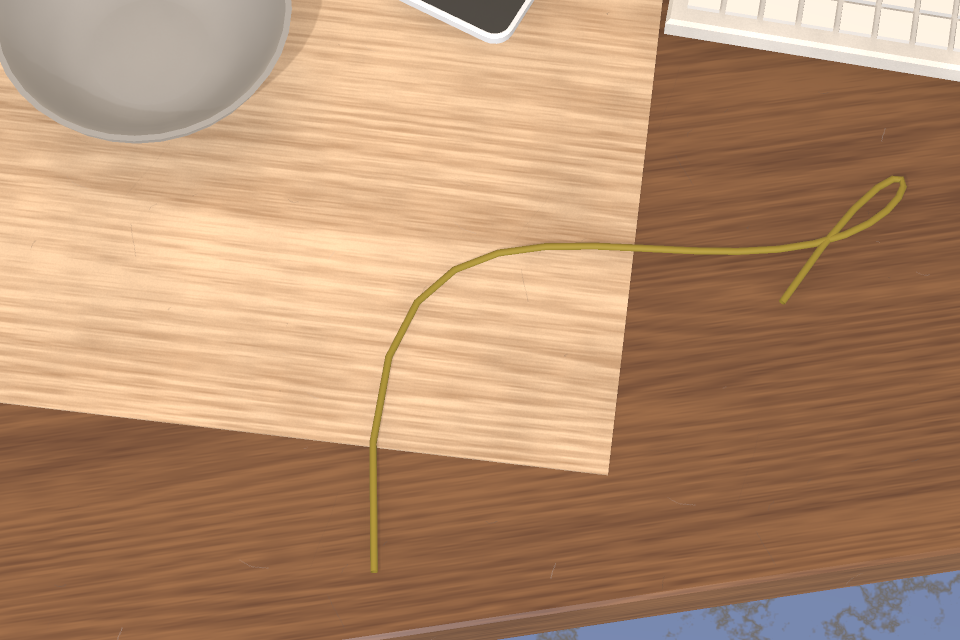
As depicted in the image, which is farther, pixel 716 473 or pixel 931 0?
pixel 931 0

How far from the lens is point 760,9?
1.404m

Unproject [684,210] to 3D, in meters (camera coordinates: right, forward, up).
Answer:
(0.100, 1.371, 0.053)

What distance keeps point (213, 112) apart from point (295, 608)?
25.2cm

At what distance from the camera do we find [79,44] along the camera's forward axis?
4.600 feet

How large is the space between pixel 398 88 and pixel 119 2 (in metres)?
0.148

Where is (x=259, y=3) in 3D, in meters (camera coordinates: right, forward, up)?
(-0.109, 1.392, 0.157)

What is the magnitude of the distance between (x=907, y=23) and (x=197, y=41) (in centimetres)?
35.3

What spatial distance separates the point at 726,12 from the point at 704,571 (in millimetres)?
290

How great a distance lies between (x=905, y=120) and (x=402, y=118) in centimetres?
24.9

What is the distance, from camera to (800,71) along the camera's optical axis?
1405 millimetres

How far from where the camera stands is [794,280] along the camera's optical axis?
1.351 metres

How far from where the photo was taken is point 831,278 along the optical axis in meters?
1.356

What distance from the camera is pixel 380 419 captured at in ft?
4.328

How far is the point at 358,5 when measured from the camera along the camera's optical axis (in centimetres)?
141.8

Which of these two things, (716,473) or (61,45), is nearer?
(716,473)

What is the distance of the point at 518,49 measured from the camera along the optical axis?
4.619 ft

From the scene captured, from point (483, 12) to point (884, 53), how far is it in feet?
0.657

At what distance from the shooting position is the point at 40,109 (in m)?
1.341

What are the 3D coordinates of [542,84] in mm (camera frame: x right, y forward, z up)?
(31, 1400, 117)

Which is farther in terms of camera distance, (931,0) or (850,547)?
(931,0)
